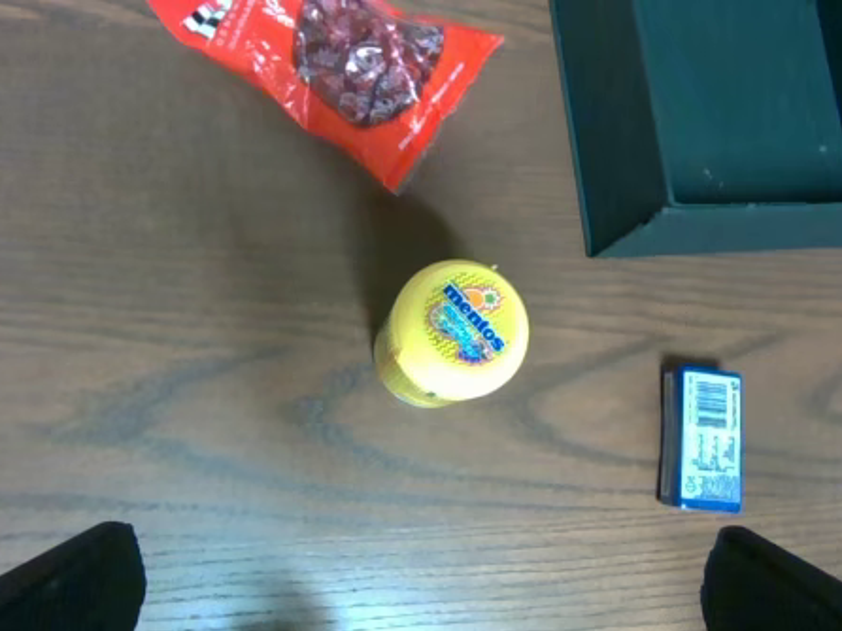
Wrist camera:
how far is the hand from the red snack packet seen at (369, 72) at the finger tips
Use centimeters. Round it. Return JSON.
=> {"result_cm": 29}
